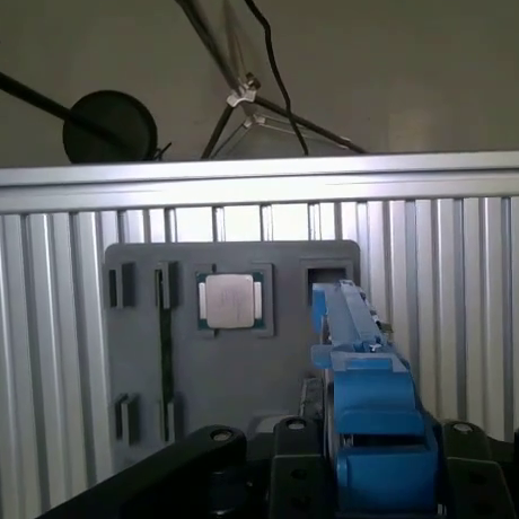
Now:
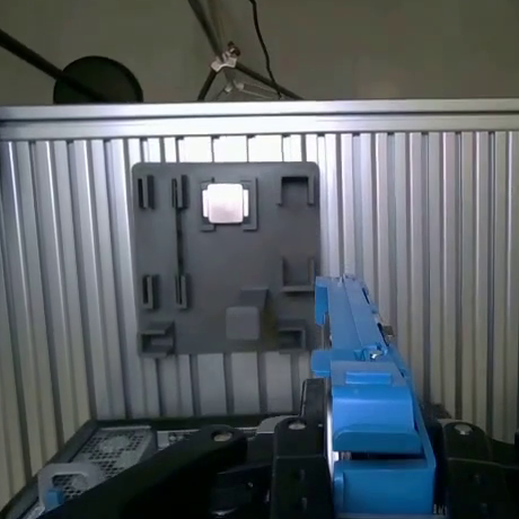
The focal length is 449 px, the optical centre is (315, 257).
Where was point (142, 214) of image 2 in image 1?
[117, 316]
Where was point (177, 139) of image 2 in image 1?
[167, 210]
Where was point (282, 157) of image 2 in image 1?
[309, 233]
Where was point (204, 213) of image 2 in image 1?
[202, 315]
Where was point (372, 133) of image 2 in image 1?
[433, 198]
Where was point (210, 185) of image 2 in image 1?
[209, 276]
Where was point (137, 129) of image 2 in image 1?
[113, 199]
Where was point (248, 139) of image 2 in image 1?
[262, 209]
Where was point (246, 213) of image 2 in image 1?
[258, 315]
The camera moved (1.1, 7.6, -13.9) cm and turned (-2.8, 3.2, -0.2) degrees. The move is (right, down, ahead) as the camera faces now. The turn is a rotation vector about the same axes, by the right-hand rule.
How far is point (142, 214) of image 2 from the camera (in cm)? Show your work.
Same point in image 1: (117, 316)
Lens distortion: small
Corrected for the turn = (117, 316) rotated by (2.8, -3.2, 0.2) degrees = (87, 294)
Disparity in y = 294 - 214 = 80 px
Pixels from centre = 294 - 257 = 37 px
Depth = (focal length * move down - pixels from centre * move ahead) / disparity = (449 * 7.6 - 37 * (-13.9)) / 80 = (3412.4 - (-514.3)) / 80 = 3926.7 / 80 = 49.1 cm
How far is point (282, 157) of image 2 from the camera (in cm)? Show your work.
Same point in image 1: (309, 233)
Lens distortion: small
Corrected for the turn = (309, 233) rotated by (2.8, -3.2, 0.2) degrees = (284, 211)
Disparity in y = 211 - 157 = 54 px
Pixels from centre = 211 - 257 = -46 px
Depth = (focal length * move down - pixels from centre * move ahead) / disparity = (449 * 7.6 - (-46) * (-13.9)) / 54 = (3412.4 - 639.4) / 54 = 2773 / 54 = 51.4 cm
